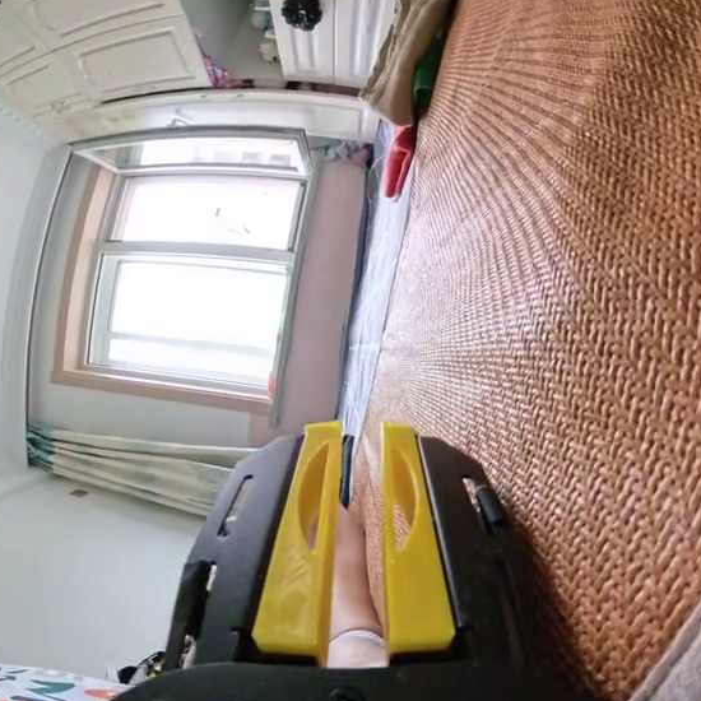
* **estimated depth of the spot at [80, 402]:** 209 centimetres
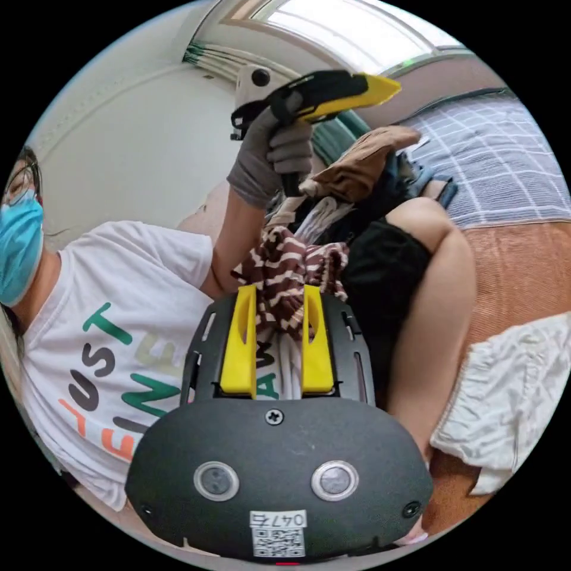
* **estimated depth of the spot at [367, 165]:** 28 centimetres
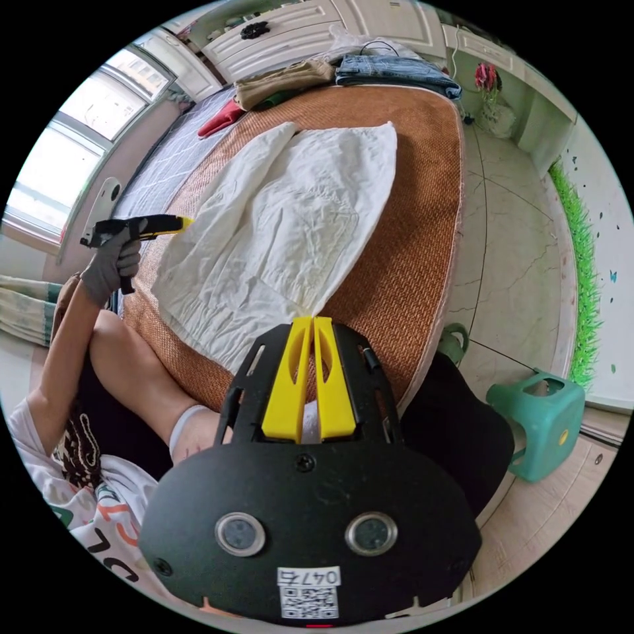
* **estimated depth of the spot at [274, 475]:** 4 centimetres
